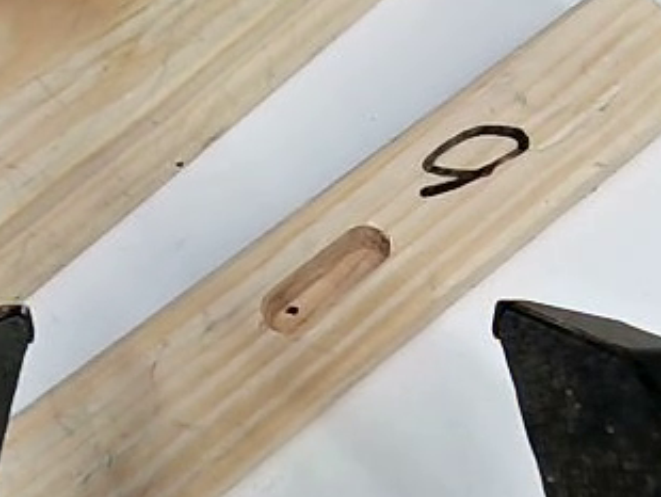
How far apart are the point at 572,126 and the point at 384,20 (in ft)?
0.20

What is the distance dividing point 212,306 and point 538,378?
0.07 m

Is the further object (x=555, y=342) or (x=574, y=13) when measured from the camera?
(x=574, y=13)

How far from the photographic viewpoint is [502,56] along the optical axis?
0.606 ft

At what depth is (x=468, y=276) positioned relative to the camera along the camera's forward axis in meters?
0.15

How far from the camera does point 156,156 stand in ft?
0.56

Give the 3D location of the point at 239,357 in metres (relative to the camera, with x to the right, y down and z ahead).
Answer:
(-0.020, 0.023, 0.137)

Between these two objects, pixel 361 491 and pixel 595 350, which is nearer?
pixel 595 350

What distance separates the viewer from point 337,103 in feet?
0.59

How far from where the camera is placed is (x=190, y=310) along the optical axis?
0.14 metres

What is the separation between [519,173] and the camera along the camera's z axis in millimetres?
161

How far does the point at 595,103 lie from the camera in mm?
171

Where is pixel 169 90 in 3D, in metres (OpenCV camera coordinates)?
(-0.042, -0.041, 0.169)

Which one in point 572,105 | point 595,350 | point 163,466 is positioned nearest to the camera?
point 595,350

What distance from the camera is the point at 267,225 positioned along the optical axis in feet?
0.52

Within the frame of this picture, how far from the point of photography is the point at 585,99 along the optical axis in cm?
17.2

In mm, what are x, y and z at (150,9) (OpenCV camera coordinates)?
(-50, -66, 180)

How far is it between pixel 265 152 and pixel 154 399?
0.235 ft

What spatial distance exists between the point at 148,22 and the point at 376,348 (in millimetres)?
109

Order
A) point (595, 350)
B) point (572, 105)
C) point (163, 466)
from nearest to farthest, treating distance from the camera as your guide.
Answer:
point (595, 350)
point (163, 466)
point (572, 105)

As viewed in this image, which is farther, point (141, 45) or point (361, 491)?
point (141, 45)

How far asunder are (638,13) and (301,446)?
5.64 inches

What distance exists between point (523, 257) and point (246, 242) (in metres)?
0.06
